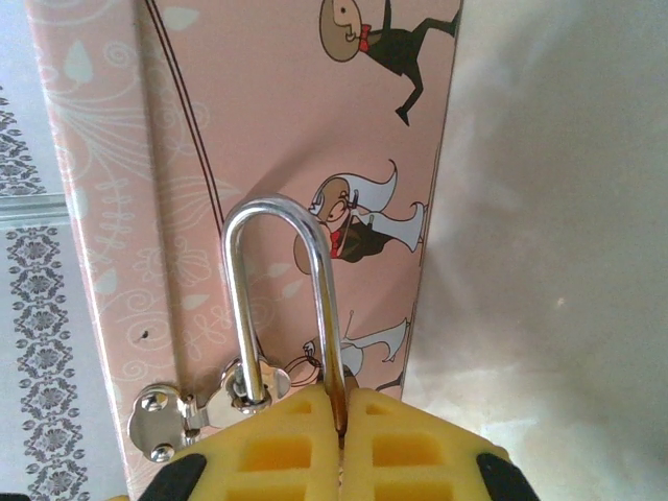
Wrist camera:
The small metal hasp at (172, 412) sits 11.0 cm from the camera.
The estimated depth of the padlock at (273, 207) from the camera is 9.0 cm.
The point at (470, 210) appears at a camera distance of 10.4 cm.
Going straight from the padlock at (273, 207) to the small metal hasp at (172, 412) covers 6.4 cm.
